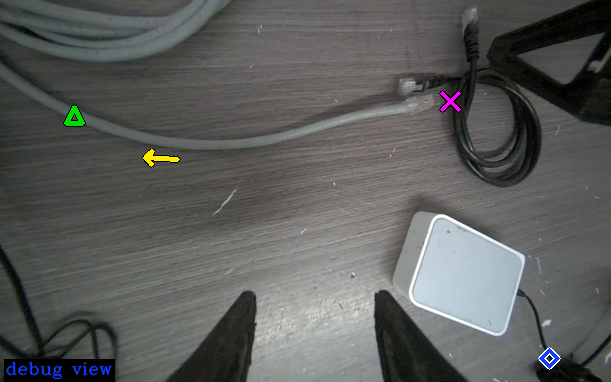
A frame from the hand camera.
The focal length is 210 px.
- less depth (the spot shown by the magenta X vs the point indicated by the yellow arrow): the point indicated by the yellow arrow
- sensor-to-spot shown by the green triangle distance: 131 millimeters
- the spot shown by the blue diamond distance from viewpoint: 222 millimeters
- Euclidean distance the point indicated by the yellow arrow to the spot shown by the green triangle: 42 millimeters
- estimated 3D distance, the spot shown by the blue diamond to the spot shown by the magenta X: 271 millimeters
